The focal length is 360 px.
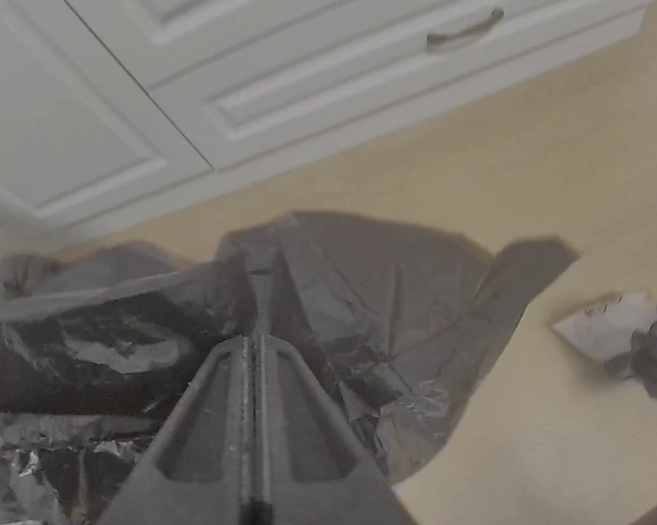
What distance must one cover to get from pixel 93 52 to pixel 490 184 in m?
0.538

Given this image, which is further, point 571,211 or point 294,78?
point 571,211

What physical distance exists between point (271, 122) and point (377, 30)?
0.616 ft

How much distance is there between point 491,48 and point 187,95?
42.3cm

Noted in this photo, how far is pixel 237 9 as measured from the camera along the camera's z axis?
0.294 metres

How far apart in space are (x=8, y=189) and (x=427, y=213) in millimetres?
667

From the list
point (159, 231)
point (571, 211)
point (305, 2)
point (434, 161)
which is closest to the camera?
point (305, 2)

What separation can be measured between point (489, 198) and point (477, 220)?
0.038m

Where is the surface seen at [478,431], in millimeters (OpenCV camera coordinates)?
(170, 193, 401)

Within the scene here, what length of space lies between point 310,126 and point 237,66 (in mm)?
152

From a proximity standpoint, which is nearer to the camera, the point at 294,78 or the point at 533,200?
the point at 294,78

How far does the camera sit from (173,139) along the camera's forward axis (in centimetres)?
44.2

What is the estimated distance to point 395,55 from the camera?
0.406 meters

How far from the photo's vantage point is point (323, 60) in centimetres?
38.9

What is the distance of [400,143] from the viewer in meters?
0.553

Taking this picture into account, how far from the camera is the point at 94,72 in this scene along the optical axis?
0.308 metres

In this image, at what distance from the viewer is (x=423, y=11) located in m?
0.355

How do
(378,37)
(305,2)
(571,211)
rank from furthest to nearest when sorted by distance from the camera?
1. (571,211)
2. (378,37)
3. (305,2)

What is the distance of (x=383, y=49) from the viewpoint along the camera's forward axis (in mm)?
394

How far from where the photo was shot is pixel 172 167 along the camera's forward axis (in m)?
0.494

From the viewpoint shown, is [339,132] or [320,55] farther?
[339,132]

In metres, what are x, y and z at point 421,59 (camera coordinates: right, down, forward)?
(0.134, -0.256, 0.426)

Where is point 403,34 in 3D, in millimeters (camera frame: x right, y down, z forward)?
(103, -266, 380)
